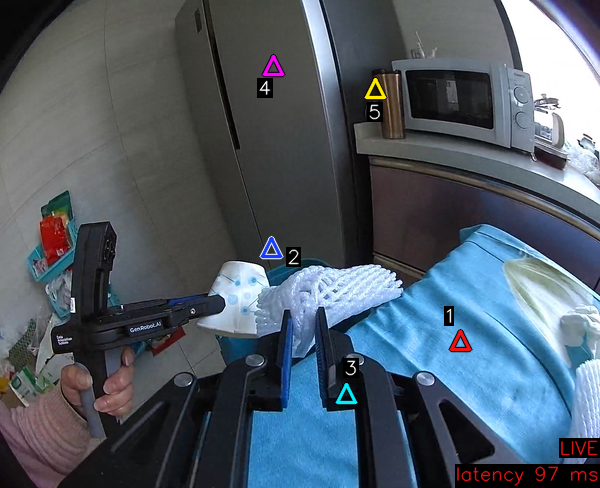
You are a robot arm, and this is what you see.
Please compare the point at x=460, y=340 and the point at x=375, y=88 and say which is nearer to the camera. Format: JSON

{"result": "point at x=460, y=340"}

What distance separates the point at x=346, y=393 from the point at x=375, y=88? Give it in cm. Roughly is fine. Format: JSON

{"result_cm": 66}

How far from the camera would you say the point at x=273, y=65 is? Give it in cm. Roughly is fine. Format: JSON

{"result_cm": 47}

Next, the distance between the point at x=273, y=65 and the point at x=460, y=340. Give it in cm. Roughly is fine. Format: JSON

{"result_cm": 73}

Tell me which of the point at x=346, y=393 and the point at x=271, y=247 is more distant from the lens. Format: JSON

{"result": "point at x=271, y=247"}

